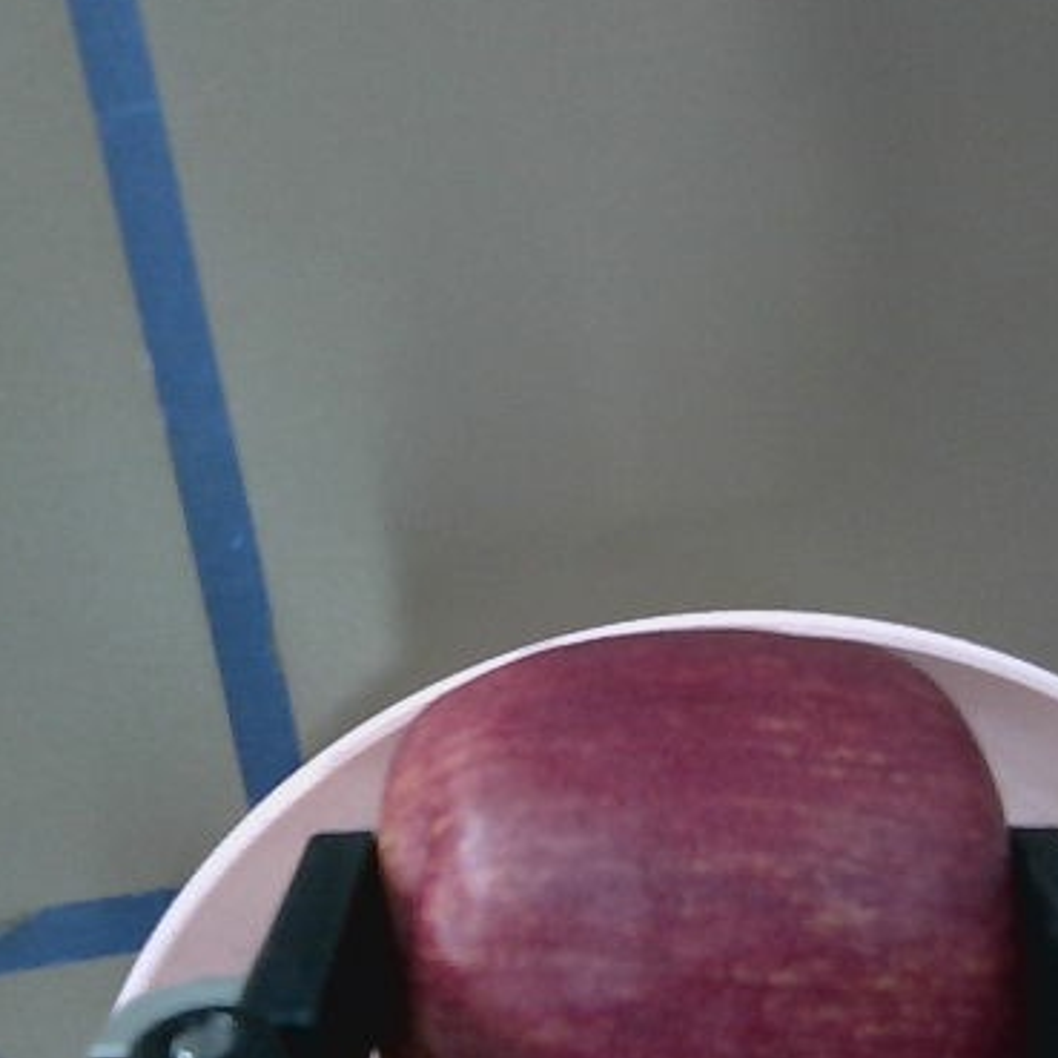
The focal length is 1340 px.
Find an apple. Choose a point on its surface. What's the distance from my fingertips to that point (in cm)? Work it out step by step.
Where the fingertips would meet: pixel (687, 896), depth ≈ 15.9 cm
Apple: pixel (698, 878), depth ≈ 12.2 cm
Forward = object depth - fingertip depth = 12.2 - 15.9 = -3.7 cm
Right of the fingertips ≈ -0.2 cm
Down from the fingertips ≈ -1.1 cm
Total distance = √(forward² + right² + down²) = √((-3.7)² + (-0.2)² + (-1.1)²) = 3.9 cm
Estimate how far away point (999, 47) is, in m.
0.191
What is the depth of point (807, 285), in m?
0.196
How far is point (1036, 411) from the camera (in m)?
0.200
